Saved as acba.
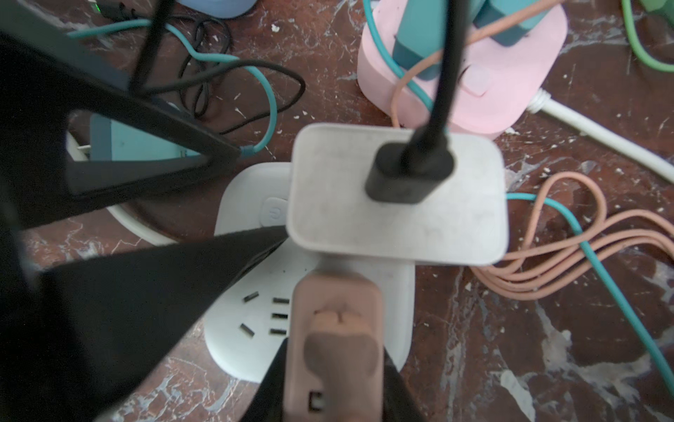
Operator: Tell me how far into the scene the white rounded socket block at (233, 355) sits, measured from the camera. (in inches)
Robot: 4
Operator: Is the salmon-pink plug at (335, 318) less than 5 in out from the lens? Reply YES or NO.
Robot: YES
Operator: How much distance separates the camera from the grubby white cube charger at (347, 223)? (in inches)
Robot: 2
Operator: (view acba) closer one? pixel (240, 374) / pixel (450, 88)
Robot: pixel (450, 88)
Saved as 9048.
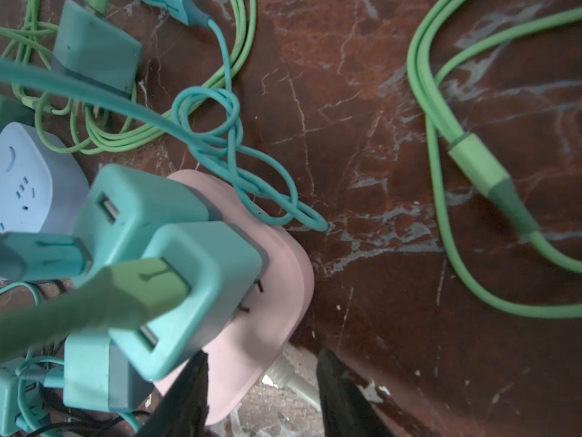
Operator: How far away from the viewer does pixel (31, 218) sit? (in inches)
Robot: 6
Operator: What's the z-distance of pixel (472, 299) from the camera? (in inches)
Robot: 4
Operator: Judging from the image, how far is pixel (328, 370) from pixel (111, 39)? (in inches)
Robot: 8
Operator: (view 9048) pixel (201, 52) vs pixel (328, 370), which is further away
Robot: pixel (201, 52)
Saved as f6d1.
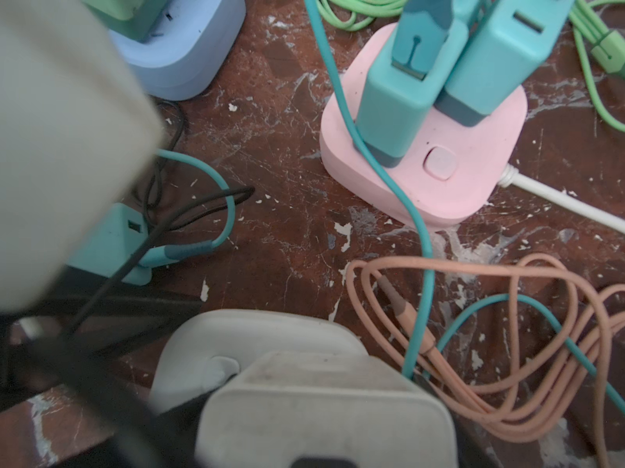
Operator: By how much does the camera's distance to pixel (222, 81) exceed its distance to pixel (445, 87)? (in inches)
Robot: 2
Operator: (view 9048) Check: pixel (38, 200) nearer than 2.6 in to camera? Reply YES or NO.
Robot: NO
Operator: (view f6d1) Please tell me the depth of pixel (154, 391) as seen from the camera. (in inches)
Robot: 5
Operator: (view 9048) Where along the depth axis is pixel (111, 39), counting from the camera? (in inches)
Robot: 6
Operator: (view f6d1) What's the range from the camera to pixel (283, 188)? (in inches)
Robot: 7
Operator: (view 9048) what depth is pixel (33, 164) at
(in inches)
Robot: 6
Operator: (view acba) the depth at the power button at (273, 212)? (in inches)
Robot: 5
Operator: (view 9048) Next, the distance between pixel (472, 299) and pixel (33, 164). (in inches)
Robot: 11
